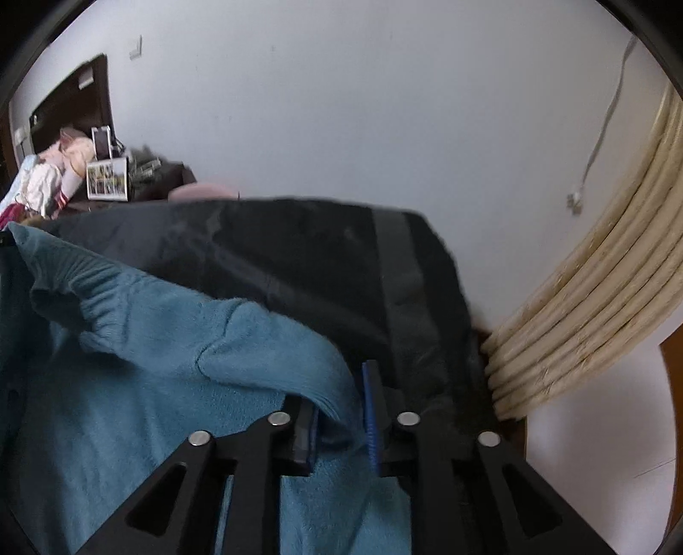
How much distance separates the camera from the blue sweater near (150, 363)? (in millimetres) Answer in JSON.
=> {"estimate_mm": 133}
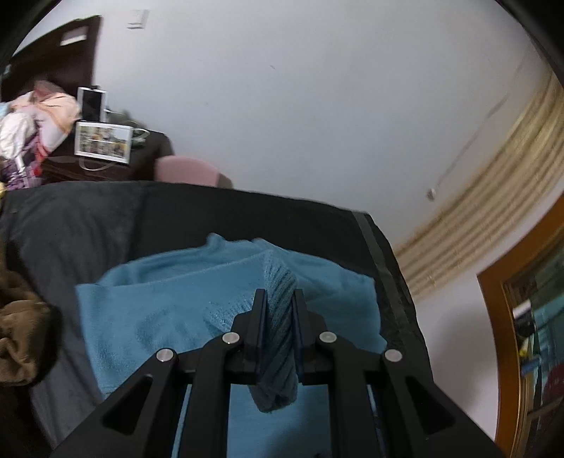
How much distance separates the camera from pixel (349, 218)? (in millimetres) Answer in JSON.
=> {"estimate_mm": 558}
